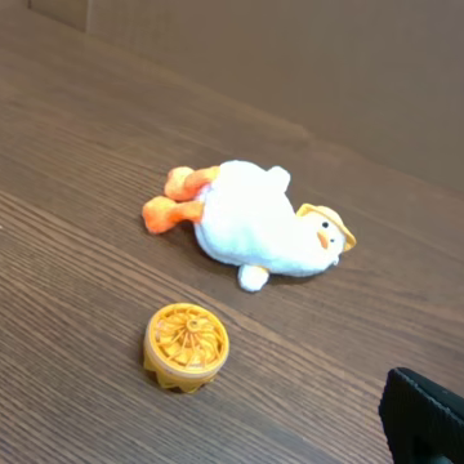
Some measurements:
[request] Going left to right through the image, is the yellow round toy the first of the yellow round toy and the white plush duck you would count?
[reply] yes
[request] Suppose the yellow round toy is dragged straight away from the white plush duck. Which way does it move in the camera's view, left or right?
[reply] left
